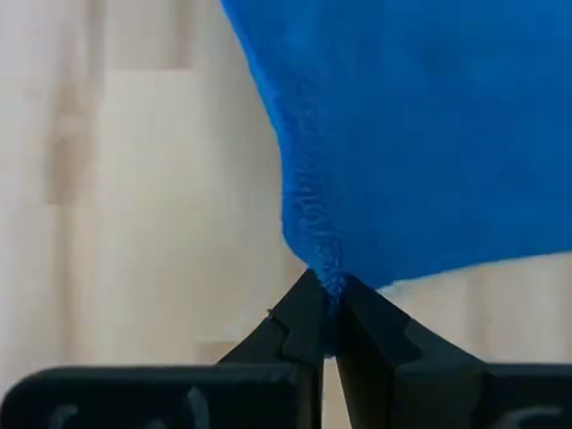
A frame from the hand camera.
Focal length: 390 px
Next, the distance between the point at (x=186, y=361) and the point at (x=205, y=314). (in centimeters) 2.2 centimeters
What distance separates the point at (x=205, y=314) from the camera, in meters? 0.173 meters
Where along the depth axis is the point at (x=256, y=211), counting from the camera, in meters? 0.178 meters
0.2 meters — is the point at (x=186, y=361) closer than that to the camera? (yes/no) yes
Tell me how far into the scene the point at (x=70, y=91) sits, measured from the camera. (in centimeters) 17.8 centimeters
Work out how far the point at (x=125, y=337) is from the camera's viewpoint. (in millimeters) 171 millimeters
